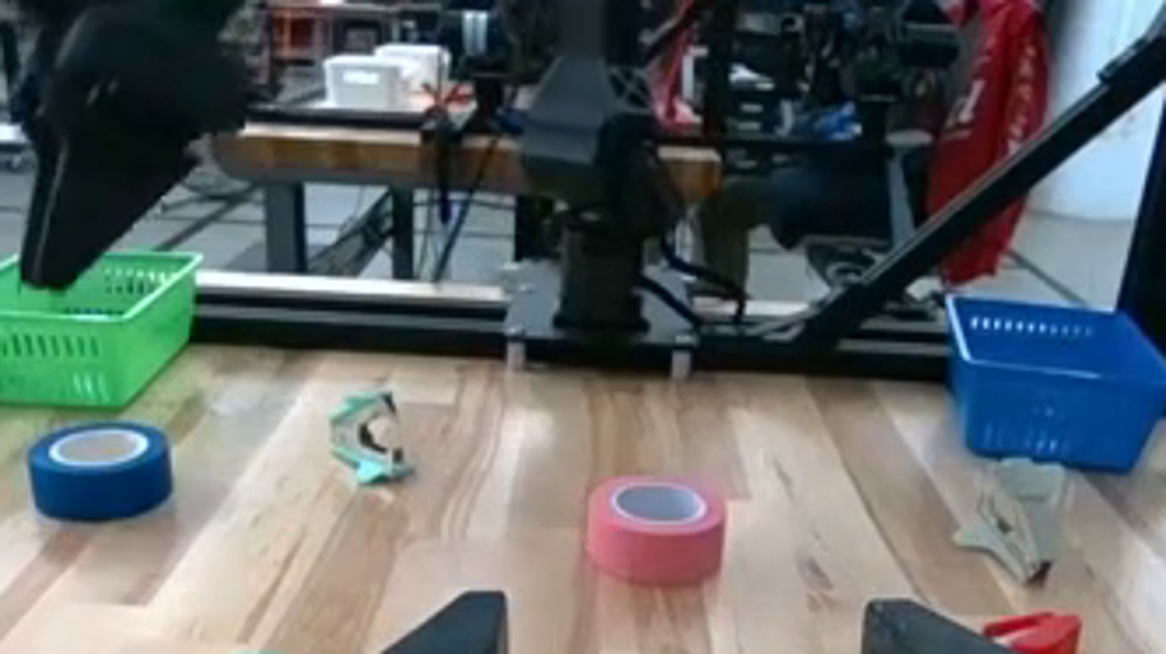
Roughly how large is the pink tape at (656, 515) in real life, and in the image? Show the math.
Actual span ≈ 5.7 cm
Edges: (590, 531), (723, 531)
Apparent span = 723 - 590 = 133 px
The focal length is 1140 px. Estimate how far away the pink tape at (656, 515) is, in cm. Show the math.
Depth = focal length * actual span / apparent span = 1140 * 5.7 / 133 = 48.9 cm
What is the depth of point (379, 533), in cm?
51.9
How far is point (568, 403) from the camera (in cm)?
69.0
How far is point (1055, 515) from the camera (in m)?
0.568
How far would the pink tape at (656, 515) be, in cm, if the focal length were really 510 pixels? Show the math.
Depth = focal length * actual span / apparent span = 510 * 5.7 / 133 = 21.9 cm
